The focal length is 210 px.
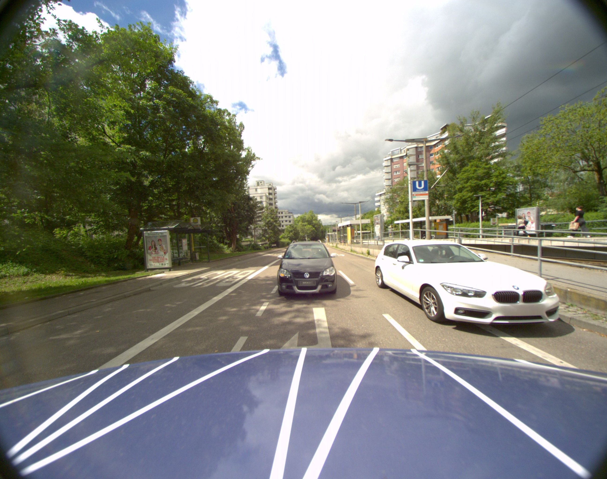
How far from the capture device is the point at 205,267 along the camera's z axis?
13.8 metres

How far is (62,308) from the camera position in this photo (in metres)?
5.56

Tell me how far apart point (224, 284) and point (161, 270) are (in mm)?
5383

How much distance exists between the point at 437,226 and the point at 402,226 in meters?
28.0

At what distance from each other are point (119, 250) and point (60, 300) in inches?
368

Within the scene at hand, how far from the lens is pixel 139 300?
21.8ft

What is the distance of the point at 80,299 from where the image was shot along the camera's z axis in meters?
6.59

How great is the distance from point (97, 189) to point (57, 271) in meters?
6.84

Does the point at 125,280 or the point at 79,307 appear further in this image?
the point at 125,280

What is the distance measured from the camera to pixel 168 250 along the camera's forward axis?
1138 centimetres

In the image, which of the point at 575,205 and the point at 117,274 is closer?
the point at 117,274

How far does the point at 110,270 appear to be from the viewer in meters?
12.8

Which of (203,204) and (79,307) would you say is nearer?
(79,307)

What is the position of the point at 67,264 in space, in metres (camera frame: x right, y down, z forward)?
(-13.01, 1.23, 11.71)

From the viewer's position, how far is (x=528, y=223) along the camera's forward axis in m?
14.4

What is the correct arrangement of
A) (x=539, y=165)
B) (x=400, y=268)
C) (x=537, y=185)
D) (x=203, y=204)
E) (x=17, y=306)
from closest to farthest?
(x=400, y=268) → (x=17, y=306) → (x=203, y=204) → (x=539, y=165) → (x=537, y=185)

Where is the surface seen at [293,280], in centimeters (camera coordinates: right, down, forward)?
(-28, 98, 538)

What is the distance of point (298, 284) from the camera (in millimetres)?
5298

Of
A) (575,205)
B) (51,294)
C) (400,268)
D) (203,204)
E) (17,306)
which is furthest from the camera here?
(575,205)

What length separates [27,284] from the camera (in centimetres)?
911

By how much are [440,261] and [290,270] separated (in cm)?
382

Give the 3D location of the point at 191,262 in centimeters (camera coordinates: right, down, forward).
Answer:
(-848, 157, 1602)

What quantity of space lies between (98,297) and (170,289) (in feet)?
6.32
